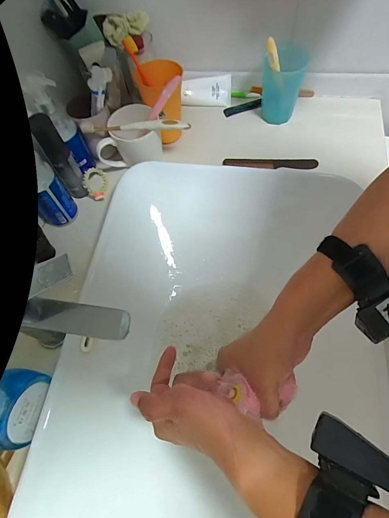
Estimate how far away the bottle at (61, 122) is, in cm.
51.6
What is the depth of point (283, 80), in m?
0.558
